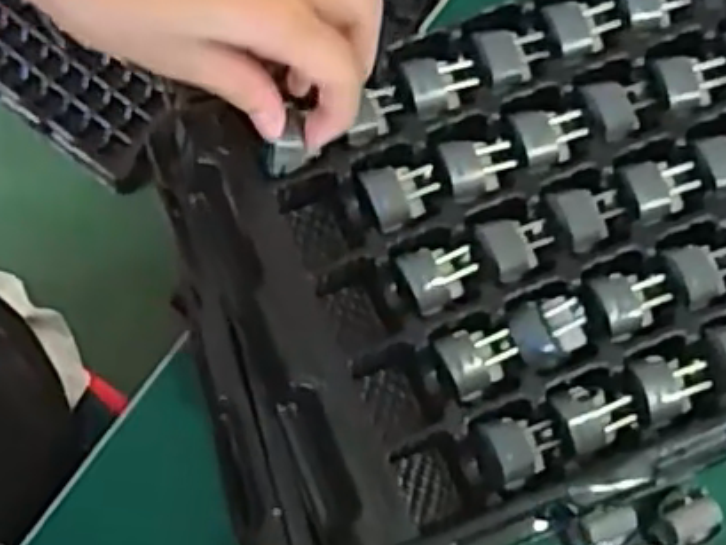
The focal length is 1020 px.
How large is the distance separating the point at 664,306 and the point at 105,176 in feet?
3.145

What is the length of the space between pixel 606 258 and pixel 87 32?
0.210 metres

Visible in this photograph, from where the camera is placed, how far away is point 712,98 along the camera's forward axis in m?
0.437

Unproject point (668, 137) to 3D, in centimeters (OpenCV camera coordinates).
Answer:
(12.0, -5.2, 42.5)

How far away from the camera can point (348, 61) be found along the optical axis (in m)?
0.372

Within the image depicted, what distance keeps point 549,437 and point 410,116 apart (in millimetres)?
139

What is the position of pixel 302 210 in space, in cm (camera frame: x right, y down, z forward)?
(-2.6, -2.5, 43.0)

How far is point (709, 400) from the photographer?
0.397 meters

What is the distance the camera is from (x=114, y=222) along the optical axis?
48.68 inches

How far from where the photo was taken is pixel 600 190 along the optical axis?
422 millimetres

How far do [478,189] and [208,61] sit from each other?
0.123m

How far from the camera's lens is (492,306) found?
39.7cm

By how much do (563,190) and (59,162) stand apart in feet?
3.137

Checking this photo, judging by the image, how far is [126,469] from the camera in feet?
1.409

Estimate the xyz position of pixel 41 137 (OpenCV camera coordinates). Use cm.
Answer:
(-39.8, -16.4, 125.5)

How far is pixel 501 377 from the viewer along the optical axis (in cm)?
39.7

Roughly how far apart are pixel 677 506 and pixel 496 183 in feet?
0.491

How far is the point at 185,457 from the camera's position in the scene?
1.411ft
